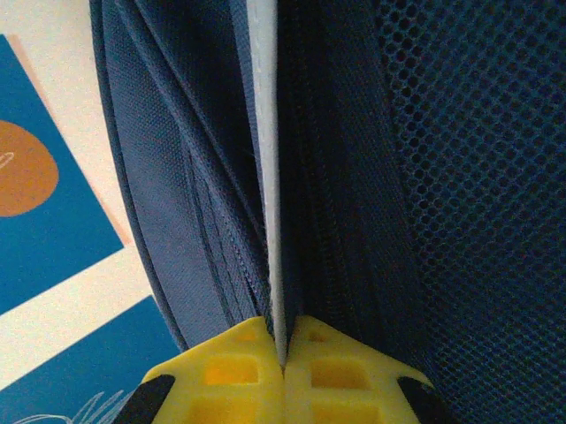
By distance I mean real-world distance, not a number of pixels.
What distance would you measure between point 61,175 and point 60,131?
0.079 metres

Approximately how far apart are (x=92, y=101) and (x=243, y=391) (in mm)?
709

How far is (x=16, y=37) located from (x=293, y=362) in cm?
72.6

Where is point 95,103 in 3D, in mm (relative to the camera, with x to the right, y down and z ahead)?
(-344, -199, 639)

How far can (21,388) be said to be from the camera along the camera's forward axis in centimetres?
62.5

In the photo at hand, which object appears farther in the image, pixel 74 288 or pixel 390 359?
pixel 74 288

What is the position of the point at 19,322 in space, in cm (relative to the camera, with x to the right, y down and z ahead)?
(-46.5, 20.0, 61.2)

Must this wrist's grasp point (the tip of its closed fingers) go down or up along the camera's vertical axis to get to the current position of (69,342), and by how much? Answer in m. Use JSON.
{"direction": "down", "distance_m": 0.221}

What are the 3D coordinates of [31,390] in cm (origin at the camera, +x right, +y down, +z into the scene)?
(-46.0, 33.4, 63.5)

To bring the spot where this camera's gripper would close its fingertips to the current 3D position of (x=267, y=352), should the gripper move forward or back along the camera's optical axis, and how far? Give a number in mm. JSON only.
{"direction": "back", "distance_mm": 21}

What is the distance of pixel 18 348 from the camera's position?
2.018 ft

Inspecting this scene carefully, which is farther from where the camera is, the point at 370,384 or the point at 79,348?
the point at 79,348

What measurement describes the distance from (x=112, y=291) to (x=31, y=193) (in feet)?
0.793

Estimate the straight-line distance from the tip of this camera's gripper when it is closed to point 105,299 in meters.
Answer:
0.715

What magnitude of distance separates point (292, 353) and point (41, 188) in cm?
68.7

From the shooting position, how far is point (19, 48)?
0.564m

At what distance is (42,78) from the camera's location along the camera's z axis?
587 mm

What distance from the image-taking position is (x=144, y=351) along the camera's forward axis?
0.761 meters

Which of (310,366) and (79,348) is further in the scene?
(79,348)

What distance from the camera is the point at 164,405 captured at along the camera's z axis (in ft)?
0.182

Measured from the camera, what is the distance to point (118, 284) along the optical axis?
27.88 inches

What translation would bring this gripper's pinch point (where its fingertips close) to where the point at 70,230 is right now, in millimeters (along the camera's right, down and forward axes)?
(-394, 2, 549)

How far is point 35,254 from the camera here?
2.017ft

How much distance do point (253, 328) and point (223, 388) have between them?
0.062ft

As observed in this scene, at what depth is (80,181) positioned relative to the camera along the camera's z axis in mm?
643
